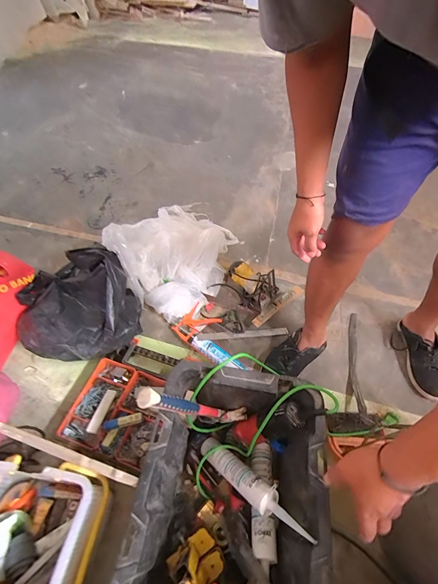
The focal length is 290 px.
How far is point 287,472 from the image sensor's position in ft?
2.10

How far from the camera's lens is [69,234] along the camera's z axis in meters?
1.23

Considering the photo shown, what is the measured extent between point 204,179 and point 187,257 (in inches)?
29.97

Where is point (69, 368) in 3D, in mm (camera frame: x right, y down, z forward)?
(-448, 229, 864)

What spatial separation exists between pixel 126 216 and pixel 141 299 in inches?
20.08

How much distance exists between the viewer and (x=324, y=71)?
42.2 cm

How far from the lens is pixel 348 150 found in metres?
0.51

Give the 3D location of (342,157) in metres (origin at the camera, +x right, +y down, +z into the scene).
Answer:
(0.230, -0.252, 0.537)

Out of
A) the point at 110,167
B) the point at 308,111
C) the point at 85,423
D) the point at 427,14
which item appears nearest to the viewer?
the point at 427,14

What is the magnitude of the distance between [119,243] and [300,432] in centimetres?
72.3

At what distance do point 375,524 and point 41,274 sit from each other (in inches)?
37.37

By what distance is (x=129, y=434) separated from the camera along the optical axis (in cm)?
73.1

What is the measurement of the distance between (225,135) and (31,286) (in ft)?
4.76

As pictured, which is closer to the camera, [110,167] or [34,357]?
[34,357]

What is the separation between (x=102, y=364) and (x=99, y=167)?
1112 millimetres

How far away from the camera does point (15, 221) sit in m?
1.25

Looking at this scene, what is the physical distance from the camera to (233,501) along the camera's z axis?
62.7 cm

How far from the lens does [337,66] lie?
41.4 cm

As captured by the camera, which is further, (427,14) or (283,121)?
(283,121)

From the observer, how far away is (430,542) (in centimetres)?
48.1

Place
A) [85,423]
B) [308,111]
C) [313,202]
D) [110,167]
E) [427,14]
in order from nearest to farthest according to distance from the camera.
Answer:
[427,14] → [308,111] → [313,202] → [85,423] → [110,167]

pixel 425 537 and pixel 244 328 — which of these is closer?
pixel 425 537

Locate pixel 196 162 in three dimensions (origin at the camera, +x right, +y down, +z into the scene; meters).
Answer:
(-0.124, -0.727, 1.614)
